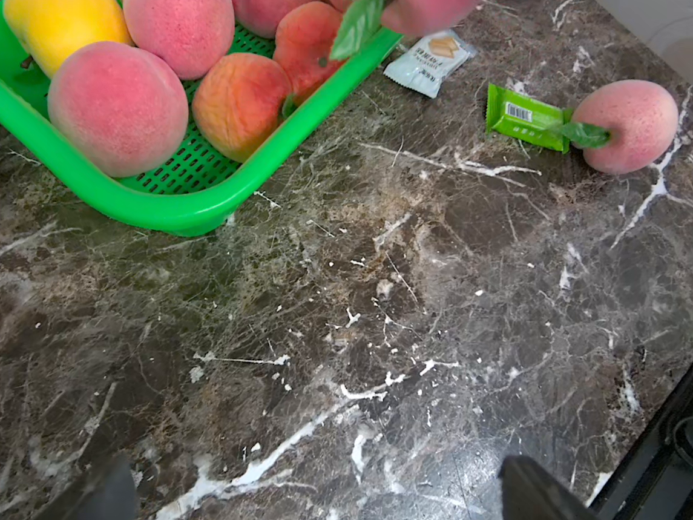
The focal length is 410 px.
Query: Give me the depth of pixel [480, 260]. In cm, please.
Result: 34.5
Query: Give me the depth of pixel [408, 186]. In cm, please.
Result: 35.5
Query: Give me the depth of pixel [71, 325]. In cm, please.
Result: 25.3
